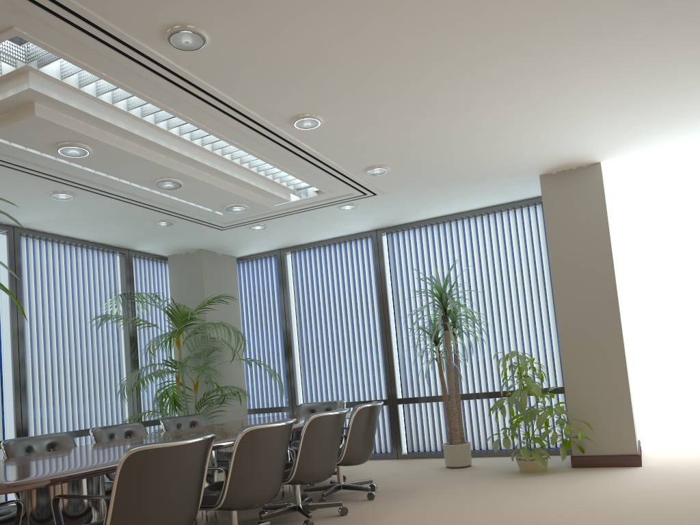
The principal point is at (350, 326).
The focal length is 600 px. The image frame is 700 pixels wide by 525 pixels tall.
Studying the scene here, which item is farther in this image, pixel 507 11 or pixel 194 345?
pixel 194 345

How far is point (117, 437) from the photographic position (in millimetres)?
5686

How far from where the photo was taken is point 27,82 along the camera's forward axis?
352 centimetres

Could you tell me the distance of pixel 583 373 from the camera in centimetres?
609

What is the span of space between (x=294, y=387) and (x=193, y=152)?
14.3 feet

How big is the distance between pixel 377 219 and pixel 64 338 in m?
3.98

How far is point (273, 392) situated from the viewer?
8.80 metres

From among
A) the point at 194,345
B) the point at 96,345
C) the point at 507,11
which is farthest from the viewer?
the point at 194,345

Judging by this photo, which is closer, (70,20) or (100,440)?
(70,20)

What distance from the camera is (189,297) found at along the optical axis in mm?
8316

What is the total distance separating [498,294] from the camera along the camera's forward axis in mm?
7455

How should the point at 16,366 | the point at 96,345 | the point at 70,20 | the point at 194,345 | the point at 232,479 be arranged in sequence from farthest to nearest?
the point at 194,345
the point at 96,345
the point at 16,366
the point at 232,479
the point at 70,20

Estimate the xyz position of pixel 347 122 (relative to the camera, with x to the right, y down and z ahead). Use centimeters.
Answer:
(-2, -156, 462)

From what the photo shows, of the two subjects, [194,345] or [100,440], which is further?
[194,345]

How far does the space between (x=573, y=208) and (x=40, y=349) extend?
595 centimetres

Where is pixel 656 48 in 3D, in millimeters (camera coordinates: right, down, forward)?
(1984, -1802, 3902)

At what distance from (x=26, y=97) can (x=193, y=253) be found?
4.72 meters

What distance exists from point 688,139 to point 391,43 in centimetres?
360

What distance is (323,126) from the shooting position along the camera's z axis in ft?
15.3

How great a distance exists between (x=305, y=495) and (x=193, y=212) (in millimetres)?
3242

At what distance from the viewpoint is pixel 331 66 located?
377cm

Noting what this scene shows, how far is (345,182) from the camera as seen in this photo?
6.01 m

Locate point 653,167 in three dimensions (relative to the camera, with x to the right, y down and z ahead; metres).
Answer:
(3.23, -1.70, 6.42)
